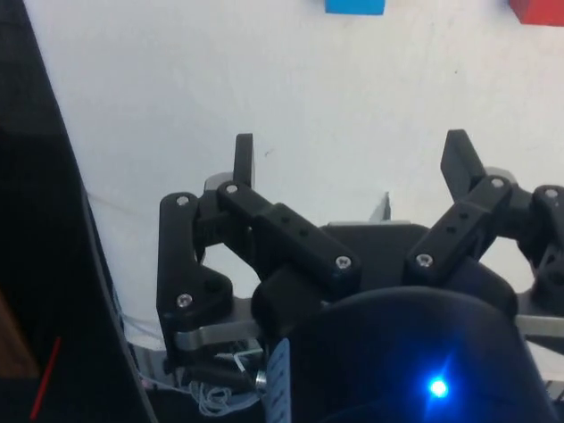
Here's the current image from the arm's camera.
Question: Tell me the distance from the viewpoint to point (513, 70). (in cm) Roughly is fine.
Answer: 56 centimeters

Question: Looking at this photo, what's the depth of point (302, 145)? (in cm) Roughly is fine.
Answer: 63 centimeters

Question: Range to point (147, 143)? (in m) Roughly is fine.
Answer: 0.63 meters

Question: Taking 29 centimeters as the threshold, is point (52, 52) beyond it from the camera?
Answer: Yes

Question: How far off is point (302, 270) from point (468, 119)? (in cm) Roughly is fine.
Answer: 51 centimeters

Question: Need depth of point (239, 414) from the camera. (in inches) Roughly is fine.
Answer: 41 inches

